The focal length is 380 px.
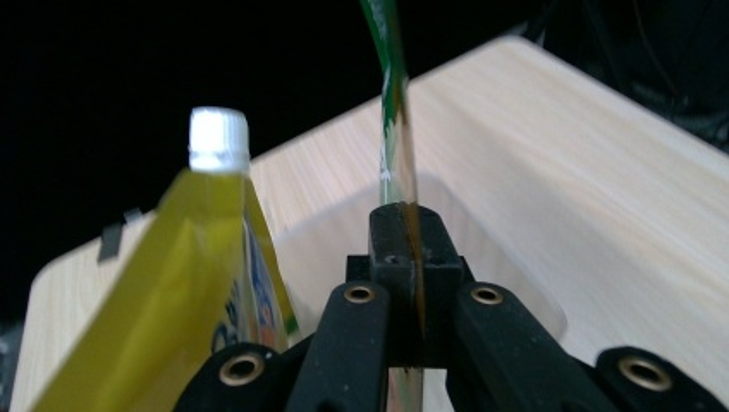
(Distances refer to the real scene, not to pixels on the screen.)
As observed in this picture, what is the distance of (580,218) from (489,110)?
5.89 inches

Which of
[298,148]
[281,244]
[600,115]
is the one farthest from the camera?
[298,148]

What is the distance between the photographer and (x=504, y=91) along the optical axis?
0.40 m

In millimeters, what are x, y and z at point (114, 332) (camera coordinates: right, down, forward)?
(-54, 27, 80)

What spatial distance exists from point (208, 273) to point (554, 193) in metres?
0.29

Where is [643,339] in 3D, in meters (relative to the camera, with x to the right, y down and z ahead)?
(0.176, 0.084, 0.233)

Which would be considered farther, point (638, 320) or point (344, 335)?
point (638, 320)

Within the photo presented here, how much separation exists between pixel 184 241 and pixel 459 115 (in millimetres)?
340

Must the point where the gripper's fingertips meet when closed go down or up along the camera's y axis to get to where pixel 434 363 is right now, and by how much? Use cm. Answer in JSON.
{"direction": "down", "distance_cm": 2.7}

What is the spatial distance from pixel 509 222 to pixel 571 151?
0.309 feet

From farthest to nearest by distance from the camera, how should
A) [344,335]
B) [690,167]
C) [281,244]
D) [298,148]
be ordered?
[298,148] > [690,167] > [281,244] > [344,335]

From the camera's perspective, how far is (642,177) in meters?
0.30

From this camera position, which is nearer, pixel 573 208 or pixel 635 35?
pixel 573 208

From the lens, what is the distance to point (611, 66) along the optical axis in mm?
1114

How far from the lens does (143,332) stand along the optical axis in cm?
8.6

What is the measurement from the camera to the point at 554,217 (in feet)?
0.97

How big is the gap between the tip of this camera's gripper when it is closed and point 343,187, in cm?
25.6

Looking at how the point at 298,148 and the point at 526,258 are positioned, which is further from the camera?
the point at 298,148

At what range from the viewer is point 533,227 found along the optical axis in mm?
296

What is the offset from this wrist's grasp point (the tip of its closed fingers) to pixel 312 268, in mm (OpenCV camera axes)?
(-45, 37, 147)

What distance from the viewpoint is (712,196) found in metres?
0.28

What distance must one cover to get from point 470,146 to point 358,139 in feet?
0.38

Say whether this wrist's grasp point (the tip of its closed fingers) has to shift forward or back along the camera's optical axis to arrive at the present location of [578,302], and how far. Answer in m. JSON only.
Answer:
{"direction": "forward", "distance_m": 0.142}

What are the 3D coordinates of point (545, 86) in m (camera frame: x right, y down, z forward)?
(0.189, -0.124, 0.387)

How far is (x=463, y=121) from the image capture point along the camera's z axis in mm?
386

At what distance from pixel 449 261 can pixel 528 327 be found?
0.067 ft

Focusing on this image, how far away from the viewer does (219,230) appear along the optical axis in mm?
123
